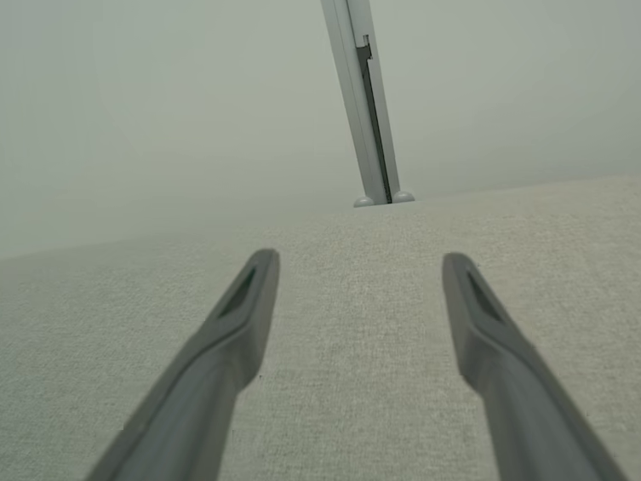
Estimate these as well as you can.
How far back from the lens is the point at (171, 33)? Answer: 681 millimetres
What's the length of the vector from the point at (289, 329) to the point at (92, 11)? Answer: 683 millimetres
What's the length of the vector from the point at (70, 7) to the point at (477, 317)? Answer: 848 millimetres
Is the point at (635, 240) less than 180 millimetres out from the lens? Answer: nope
I want to know how far the point at (171, 33) is from the point at (635, 240). Answer: 695 millimetres
